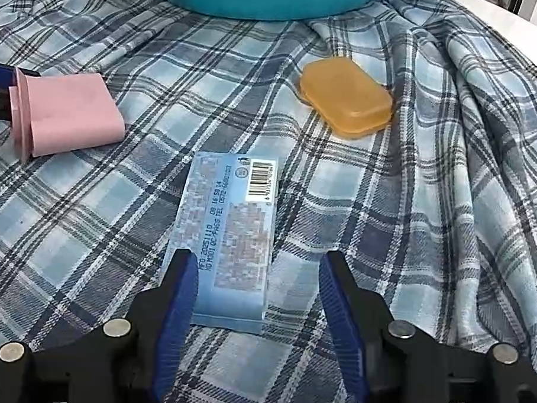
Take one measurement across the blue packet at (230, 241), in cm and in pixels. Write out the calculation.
True span ≈ 4.2 cm
Opposite edges: (170, 235), (272, 246)
Span in the image = sqrt((272 - 170)^2 + (246 - 235)^2) = 103 px
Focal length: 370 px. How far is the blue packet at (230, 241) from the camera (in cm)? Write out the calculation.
Depth = focal length * true span / span in the image = 370 * 4.2 / 103 = 15.1 cm
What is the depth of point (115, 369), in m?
0.065
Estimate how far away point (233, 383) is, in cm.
12.1
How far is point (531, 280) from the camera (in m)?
0.116
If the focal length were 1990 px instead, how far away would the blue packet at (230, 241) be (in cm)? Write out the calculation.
Depth = focal length * true span / span in the image = 1990 * 4.2 / 103 = 81.1 cm
